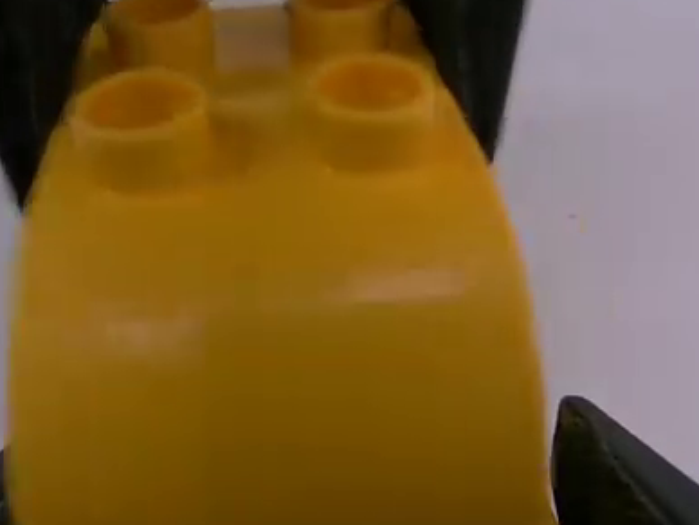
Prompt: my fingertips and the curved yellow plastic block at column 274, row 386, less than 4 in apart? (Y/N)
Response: Y.

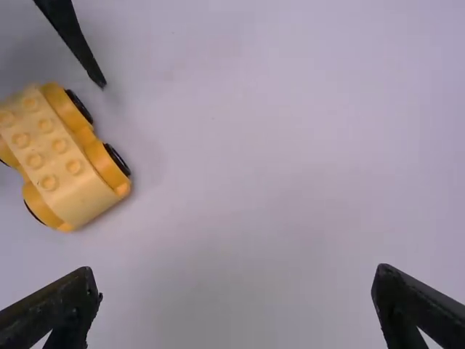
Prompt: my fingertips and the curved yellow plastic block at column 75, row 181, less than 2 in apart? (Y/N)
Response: N.

